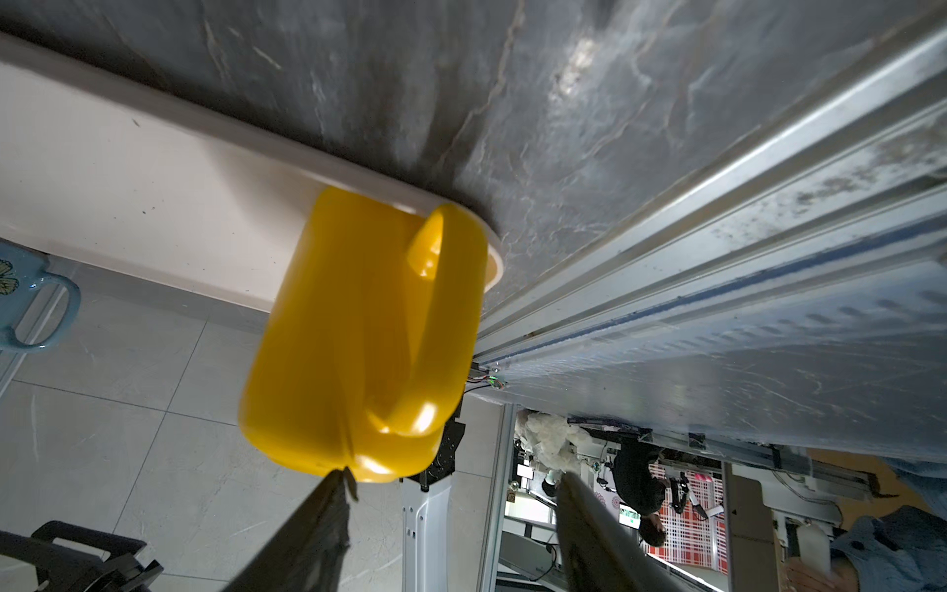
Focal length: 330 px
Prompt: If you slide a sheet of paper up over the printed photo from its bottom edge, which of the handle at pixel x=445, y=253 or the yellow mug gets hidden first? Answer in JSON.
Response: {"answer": "the yellow mug"}

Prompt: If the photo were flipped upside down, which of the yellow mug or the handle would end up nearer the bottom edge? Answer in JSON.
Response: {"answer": "the handle"}

